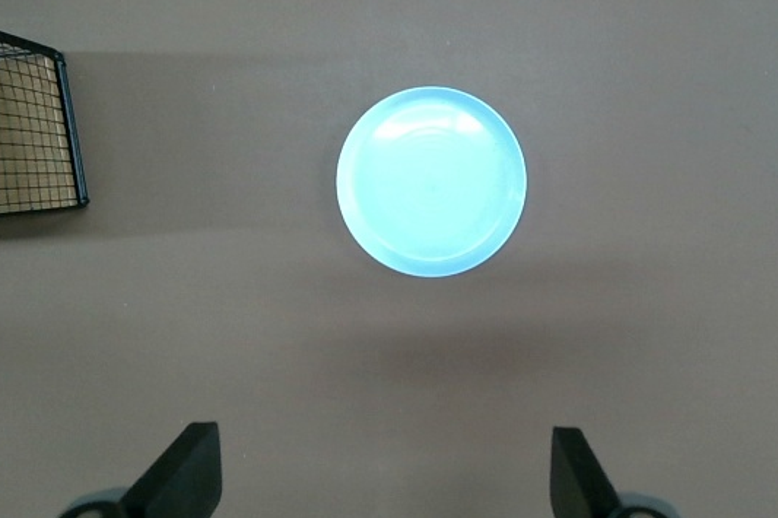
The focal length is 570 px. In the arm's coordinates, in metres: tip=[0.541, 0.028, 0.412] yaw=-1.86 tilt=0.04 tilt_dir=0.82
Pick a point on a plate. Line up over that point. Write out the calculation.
Plate: pixel (432, 164)
Spot straight below the gripper: (427, 254)
Error right in the image ≈ 0.007 m
Error up in the image ≈ 0.090 m
Image right, in the arm's axes = (cos(yaw), sin(yaw)) = (cos(-1.86), sin(-1.86)) = (-0.285, -0.958)
Image up, in the arm's axes = (-sin(yaw), cos(yaw)) = (0.958, -0.285)
Move = error right * image right + error up * image up = 0.007 * (-0.285, -0.958) + 0.090 * (0.958, -0.285) = (0.084, -0.032) m
Goal = tip + move = (0.541, 0.028) + (0.084, -0.032) = (0.625, -0.004) m
Distance to move = sqrt(0.084^2 + (-0.032)^2) = 0.090 m
Lined up already (within 0.02 m)? 0.090 >= 0.02, so no
